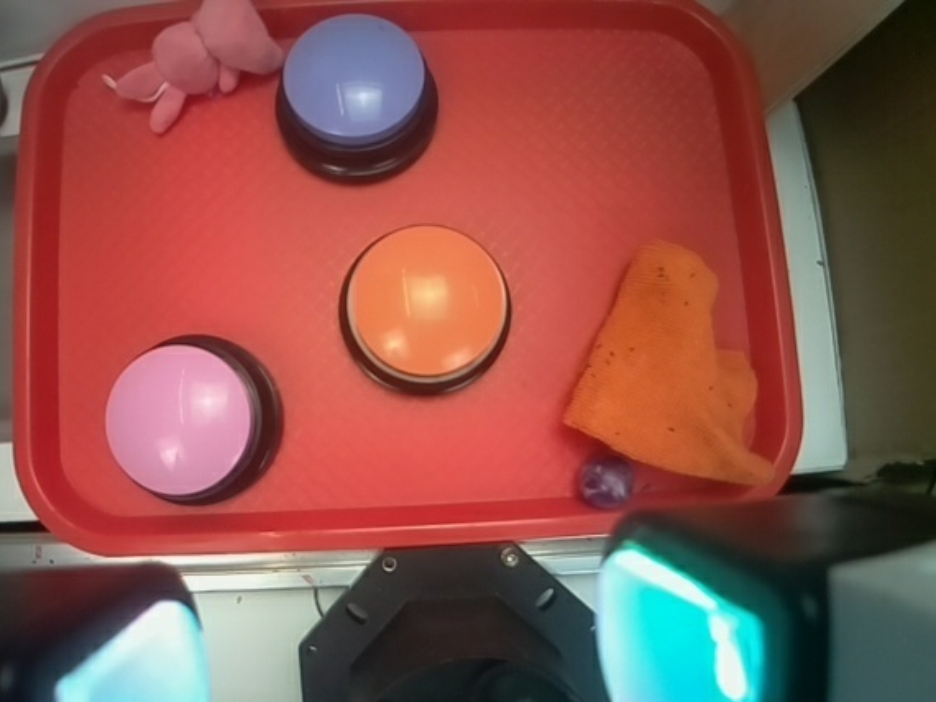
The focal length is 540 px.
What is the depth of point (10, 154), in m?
0.286
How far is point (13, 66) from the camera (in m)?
0.293
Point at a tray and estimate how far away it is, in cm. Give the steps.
Position in the image: (426, 455)
Opposite edges: (17, 283), (783, 260)
Span in pixels = √((783 − 17)² + (283 − 260)²) = 766 px
Physical span ≈ 40.3 cm
Distance from the camera = focal length × physical span ÷ span in pixels = 540 × 40.3 ÷ 766 = 28.4 cm
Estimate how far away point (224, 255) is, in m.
0.284
